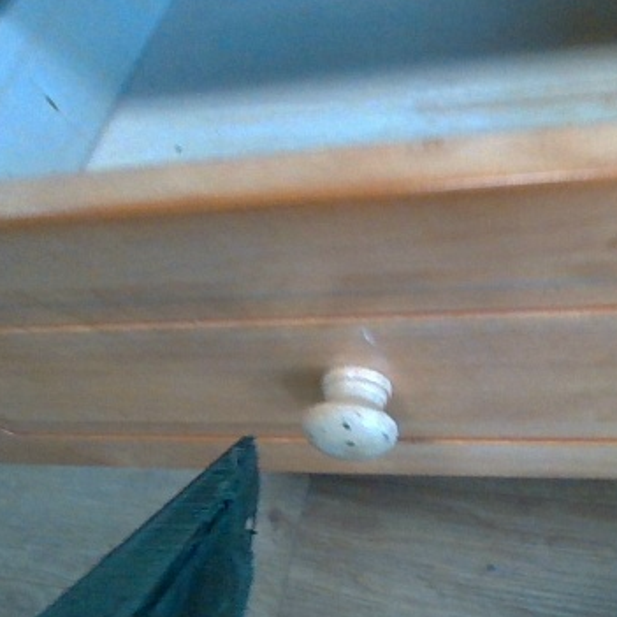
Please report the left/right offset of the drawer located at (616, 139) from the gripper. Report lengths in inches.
right 1.1
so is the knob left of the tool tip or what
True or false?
true
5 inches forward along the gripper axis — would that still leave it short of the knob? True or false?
false
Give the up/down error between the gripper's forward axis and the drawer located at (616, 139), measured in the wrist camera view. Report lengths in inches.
up 1.3
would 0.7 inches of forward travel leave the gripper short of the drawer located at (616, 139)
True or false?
true
